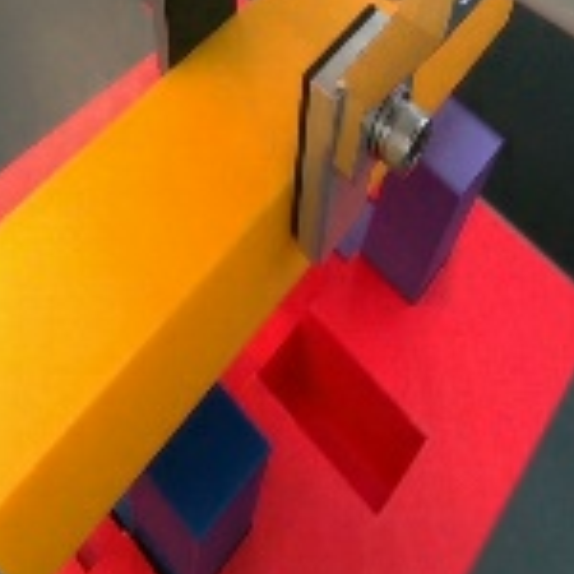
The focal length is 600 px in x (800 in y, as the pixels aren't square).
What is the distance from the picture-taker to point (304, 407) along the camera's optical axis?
289 mm

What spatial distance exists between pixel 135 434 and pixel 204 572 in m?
0.078

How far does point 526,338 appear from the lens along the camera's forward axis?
268 millimetres

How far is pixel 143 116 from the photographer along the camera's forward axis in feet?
0.423

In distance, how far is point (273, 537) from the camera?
0.213 m

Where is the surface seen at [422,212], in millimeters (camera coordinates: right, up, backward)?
(52, 22, -238)

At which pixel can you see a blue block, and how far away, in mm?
(193, 495), 160 mm

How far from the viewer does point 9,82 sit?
0.359 metres

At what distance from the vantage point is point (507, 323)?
10.61 inches

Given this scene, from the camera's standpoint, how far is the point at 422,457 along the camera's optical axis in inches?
9.30

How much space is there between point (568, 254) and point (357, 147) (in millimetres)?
285

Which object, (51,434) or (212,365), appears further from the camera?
(212,365)

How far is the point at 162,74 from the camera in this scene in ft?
0.477

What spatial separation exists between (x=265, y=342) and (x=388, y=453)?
0.211ft

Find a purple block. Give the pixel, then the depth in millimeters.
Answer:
[426, 200], 234 millimeters

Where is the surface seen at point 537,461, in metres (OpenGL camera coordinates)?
(0.123, -0.064, -0.307)

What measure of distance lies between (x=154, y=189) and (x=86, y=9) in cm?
32.5

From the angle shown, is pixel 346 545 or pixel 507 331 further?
pixel 507 331

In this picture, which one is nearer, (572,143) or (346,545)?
(346,545)
